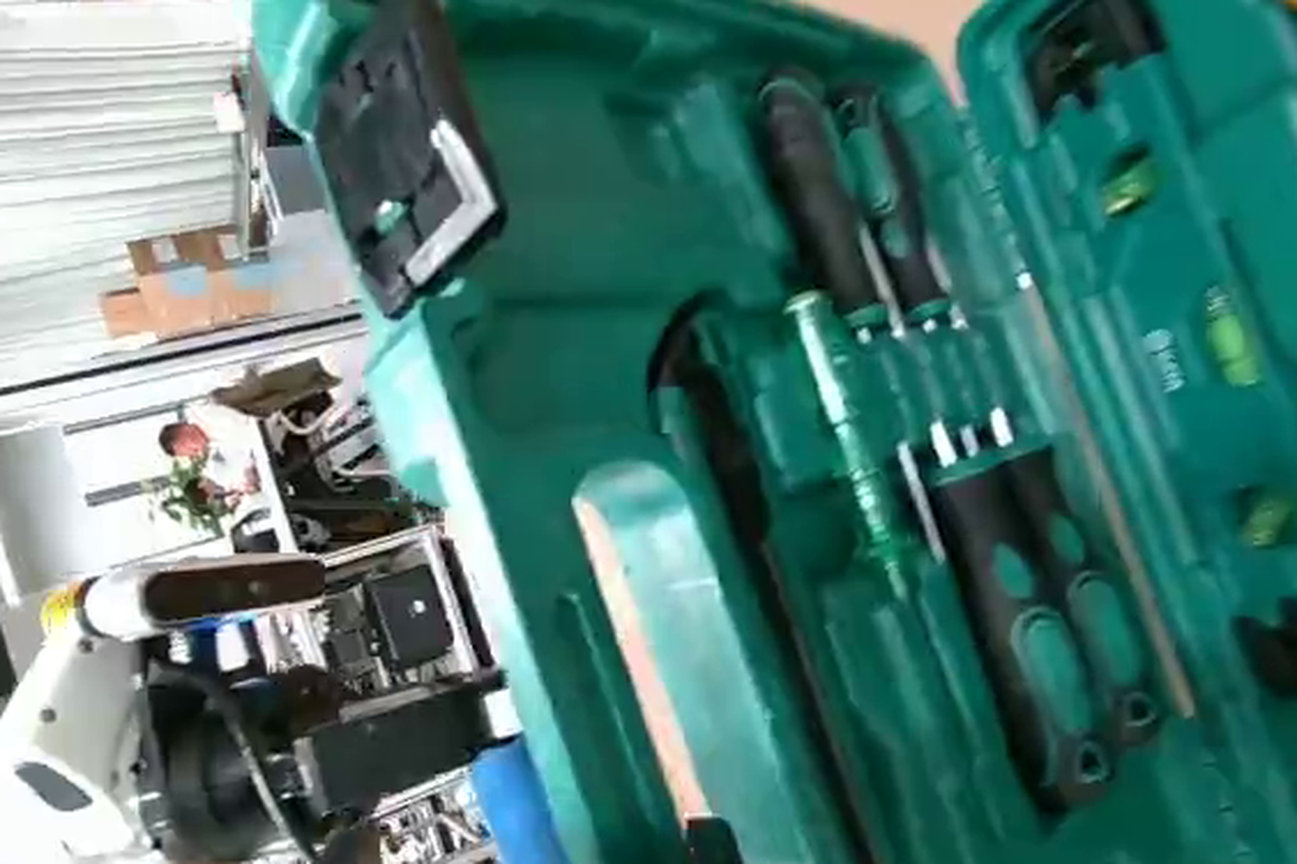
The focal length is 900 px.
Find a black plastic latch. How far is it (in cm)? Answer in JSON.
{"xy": [411, 178], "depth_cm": 14.9}
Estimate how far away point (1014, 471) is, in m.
0.238
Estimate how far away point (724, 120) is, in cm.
22.0
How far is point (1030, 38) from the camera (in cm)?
29.8
